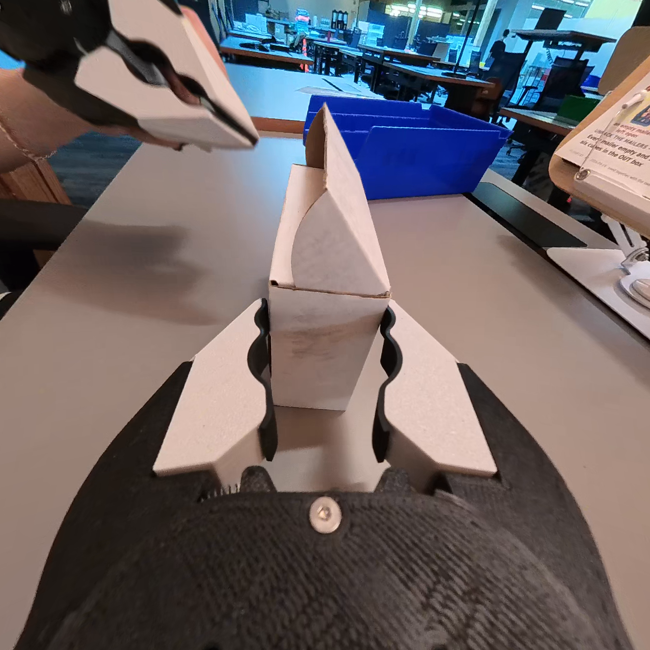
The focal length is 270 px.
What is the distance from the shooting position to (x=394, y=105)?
21.54 inches

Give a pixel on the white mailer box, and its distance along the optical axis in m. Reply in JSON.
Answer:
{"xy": [317, 338], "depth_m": 0.135}

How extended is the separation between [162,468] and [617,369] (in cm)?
35.5

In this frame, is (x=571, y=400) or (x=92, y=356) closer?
(x=92, y=356)

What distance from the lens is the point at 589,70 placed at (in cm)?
336.8

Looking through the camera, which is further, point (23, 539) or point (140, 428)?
point (23, 539)

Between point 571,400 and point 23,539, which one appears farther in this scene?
point 571,400

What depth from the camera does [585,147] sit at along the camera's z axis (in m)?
0.306

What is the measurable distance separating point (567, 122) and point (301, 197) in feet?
7.614

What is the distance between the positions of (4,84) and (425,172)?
1.595ft

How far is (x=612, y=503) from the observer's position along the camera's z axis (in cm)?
16.8

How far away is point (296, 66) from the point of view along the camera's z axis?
240.2 centimetres

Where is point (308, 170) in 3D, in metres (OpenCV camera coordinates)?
(-0.011, -0.108, 0.191)

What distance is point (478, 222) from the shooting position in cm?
43.8

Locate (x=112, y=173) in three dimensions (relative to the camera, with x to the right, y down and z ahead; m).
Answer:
(-1.668, -1.192, 2.145)

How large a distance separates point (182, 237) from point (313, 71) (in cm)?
599.8

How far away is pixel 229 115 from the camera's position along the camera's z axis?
152 mm

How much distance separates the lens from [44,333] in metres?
0.203
